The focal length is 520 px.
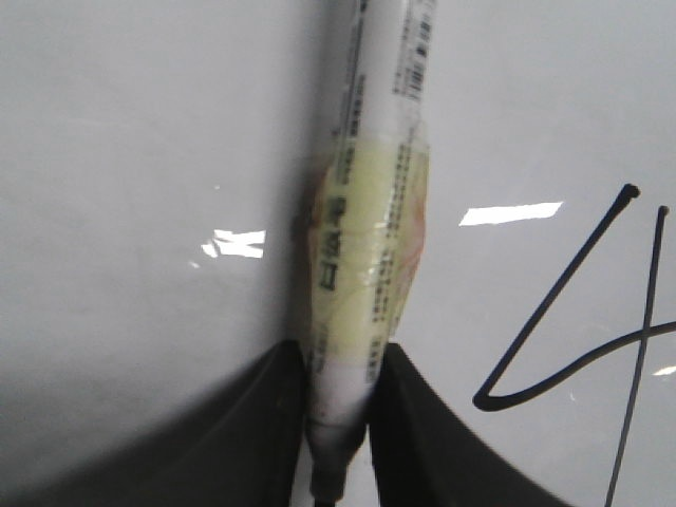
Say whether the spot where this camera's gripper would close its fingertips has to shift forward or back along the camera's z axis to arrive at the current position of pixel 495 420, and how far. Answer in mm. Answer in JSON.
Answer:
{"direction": "forward", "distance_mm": 43}

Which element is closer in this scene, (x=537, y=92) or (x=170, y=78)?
(x=170, y=78)

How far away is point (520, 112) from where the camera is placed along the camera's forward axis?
0.479 ft

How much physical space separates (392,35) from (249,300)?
66 mm

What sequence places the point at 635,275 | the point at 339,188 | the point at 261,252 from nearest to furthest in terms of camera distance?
the point at 339,188 → the point at 261,252 → the point at 635,275

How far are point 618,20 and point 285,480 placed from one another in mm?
157

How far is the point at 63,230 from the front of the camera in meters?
0.106

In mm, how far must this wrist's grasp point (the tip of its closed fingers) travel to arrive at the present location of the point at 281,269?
29

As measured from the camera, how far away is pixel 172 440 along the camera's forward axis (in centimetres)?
11.9

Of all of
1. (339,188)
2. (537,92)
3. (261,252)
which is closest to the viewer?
(339,188)

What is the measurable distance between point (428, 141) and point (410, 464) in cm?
8.4

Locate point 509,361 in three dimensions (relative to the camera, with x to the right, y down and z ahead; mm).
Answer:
(51, 39, 158)

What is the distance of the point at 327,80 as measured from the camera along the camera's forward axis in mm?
122

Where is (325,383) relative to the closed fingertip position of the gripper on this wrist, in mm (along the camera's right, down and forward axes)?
(-2, -3, -13)

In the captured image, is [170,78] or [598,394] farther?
[598,394]

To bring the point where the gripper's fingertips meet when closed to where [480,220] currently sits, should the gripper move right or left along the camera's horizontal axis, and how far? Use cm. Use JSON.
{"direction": "right", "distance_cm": 4.0}

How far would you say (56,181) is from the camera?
10.5 centimetres

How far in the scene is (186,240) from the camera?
0.116 metres

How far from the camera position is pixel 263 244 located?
0.400 feet

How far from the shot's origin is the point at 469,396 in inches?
6.04

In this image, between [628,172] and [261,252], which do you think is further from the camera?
[628,172]

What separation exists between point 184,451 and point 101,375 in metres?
0.026

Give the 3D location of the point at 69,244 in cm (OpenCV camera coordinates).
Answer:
(-5.5, 0.2, 10.7)

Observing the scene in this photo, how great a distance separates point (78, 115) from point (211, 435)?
68 mm

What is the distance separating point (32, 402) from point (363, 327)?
71 mm

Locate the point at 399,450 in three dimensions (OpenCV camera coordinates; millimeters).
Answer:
(9, 33, 80)

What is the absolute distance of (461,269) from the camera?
0.146 m
